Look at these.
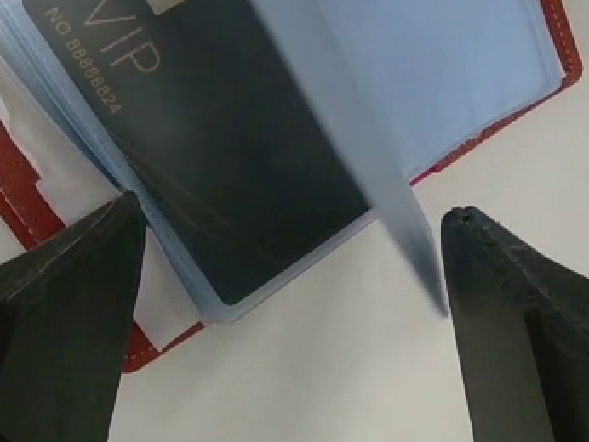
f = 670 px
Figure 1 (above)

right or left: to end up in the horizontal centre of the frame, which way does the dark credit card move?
Right.
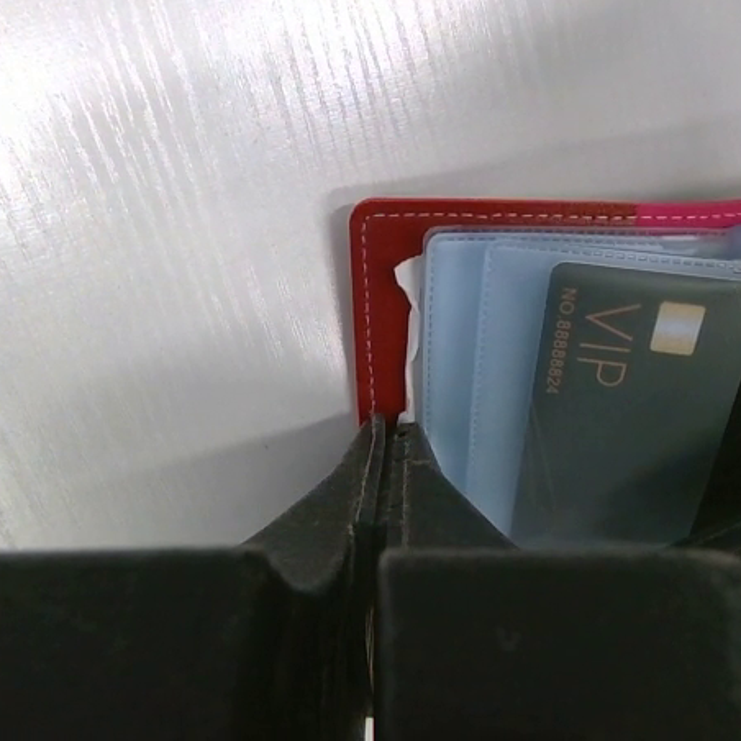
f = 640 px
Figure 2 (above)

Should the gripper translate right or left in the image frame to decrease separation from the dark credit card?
Right.
